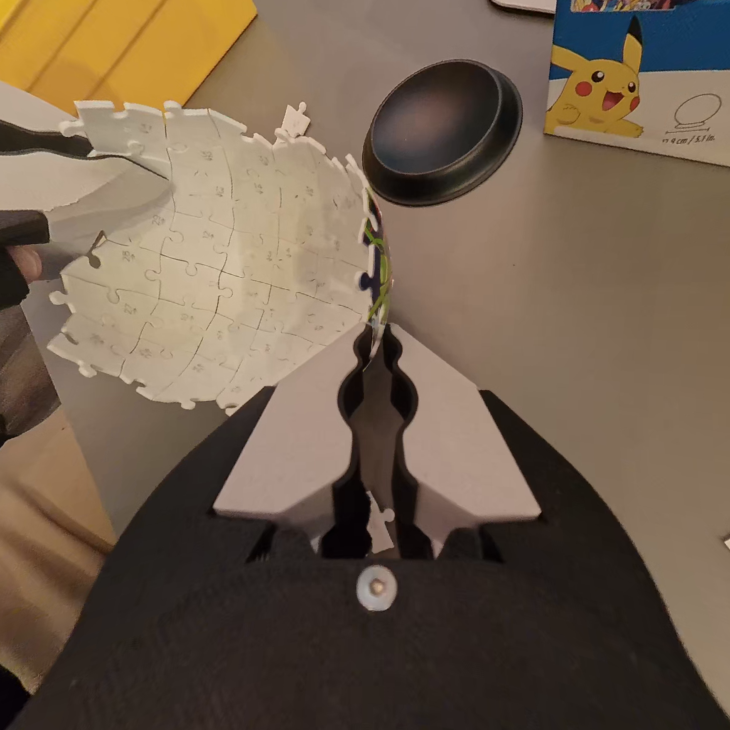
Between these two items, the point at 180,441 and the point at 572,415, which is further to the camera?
the point at 180,441

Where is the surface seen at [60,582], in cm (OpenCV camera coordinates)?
(-21.4, 15.3, 24.7)

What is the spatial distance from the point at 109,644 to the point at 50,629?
286 mm

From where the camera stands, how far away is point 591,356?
138 mm

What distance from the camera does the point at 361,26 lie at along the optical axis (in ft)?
0.765

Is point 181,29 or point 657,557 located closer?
point 657,557

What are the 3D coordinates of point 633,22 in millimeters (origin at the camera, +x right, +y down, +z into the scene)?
(90, -115, 107)

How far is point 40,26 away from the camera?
0.221m

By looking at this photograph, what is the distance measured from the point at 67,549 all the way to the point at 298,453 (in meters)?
0.297

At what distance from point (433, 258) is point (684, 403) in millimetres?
122

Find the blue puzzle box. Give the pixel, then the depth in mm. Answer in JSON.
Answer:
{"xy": [667, 59], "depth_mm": 110}

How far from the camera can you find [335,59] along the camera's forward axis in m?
0.237

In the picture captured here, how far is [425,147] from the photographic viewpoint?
177mm

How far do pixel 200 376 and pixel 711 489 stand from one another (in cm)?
21.7

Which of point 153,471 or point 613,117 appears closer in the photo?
point 613,117

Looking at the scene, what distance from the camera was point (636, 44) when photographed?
111 millimetres

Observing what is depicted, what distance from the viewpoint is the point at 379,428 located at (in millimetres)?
169

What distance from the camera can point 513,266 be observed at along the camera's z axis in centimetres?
15.8
